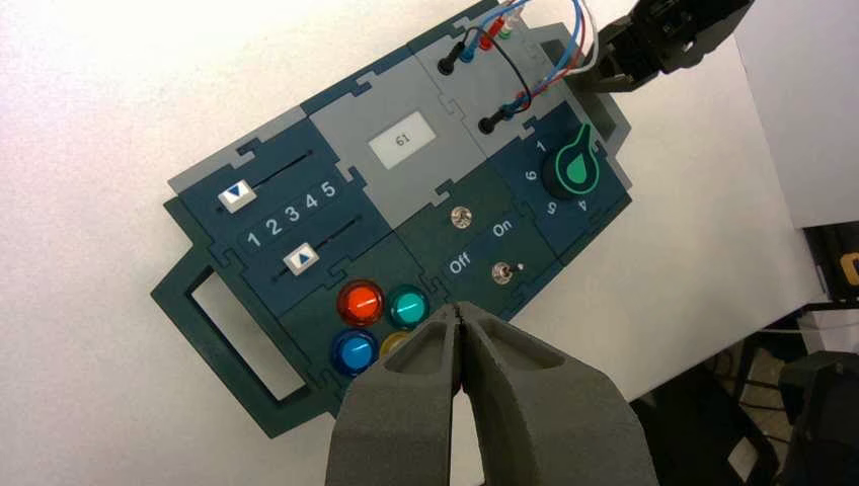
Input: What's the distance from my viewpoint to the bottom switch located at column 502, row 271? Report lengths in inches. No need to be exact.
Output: The camera is 13 in from the bottom switch located at column 502, row 271.
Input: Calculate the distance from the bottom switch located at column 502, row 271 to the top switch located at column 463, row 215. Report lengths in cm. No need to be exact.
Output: About 5 cm, straight-line.
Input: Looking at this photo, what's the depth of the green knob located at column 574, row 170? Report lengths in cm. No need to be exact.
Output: It's about 35 cm away.
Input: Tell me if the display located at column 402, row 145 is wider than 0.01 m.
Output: yes
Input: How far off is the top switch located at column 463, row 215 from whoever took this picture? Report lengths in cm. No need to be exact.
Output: Estimated at 34 cm.
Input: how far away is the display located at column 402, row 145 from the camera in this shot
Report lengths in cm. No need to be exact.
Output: 33 cm, roughly.
